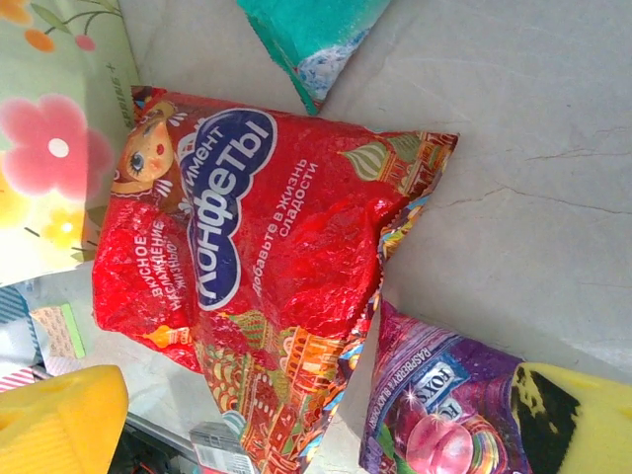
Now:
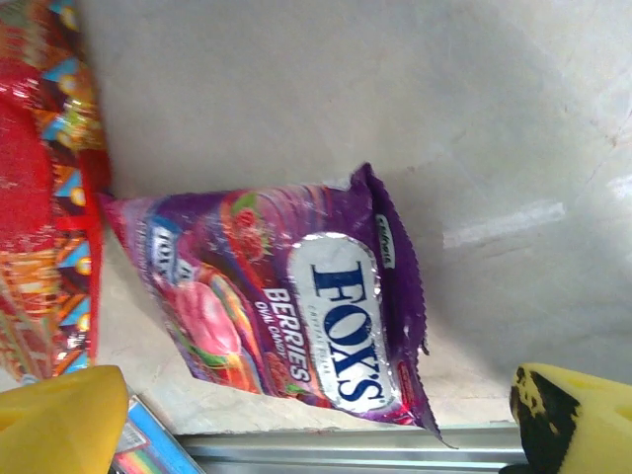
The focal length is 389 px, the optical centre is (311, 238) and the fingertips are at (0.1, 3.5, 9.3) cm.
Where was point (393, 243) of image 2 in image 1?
out of view
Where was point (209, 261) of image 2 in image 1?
[488, 417]
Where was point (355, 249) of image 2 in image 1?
out of view
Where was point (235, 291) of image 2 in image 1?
[499, 453]
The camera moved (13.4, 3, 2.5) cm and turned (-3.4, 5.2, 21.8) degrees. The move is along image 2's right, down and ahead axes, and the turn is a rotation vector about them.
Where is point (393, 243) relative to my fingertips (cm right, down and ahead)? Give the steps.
Match in image 1: out of view, so can't triangulate
Depth ≈ 14.2 cm
Right of the camera = (x − centre x) × depth / focal length = (393 − 311) × 14.2 / 389 = 3.0 cm
Down from the camera = (y − centre y) × depth / focal length = (243 − 238) × 14.2 / 389 = 0.2 cm
From the fingertips = (right, down, depth) − fingertips = (3.0, 0.2, 14.2) − (0.1, 3.5, 9.3) = (2.9, -3.3, 4.9) cm
Between the fingers? no
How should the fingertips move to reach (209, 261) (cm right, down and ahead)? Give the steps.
Match in image 1: (488, 417)
Lens distortion: small
With the camera's turn undone = (488, 417) rotated by (3.4, -5.2, -21.8) degrees = (490, 317)
Disparity in x = 490 − 209 = 281 px
Pixels from centre = 490 − 311 = 179 px
Depth = (focal length × move right − pixels from centre × move ahead) / disparity = (389 × 13.4 − 179 × 2.5) / 281 = (5212.6 − 447.5) / 281 = 4765.1 / 281 = 17.0 cm
Right of the camera = (x − centre x) × depth / focal length = (209 − 311) × 17.0 / 389 = -4.5 cm
Down from the camera = (y − centre y) × depth / focal length = (261 − 238) × 17.0 / 389 = 1.0 cm
From the fingertips = (right, down, depth) − fingertips = (-4.5, 1.0, 17.0) − (0.1, 3.5, 9.3) = (-4.6, -2.5, 7.7) cm
Between the fingers? no
